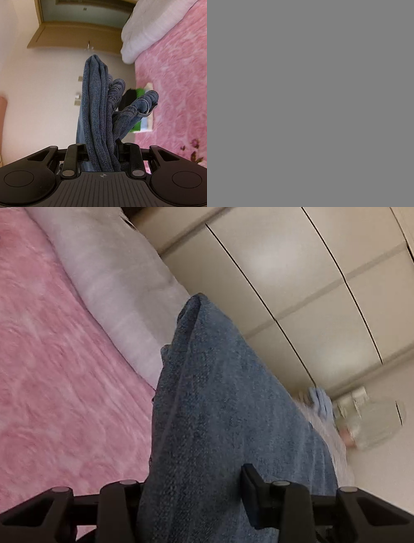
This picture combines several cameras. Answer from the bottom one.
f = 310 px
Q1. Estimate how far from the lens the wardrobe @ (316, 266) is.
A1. 202 centimetres.

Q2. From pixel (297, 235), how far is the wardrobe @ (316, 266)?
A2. 26 centimetres.

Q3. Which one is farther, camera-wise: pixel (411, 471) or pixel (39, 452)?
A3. Pixel (411, 471).

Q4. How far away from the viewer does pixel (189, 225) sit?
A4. 201 centimetres.

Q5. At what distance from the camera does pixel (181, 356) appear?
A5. 14 centimetres.

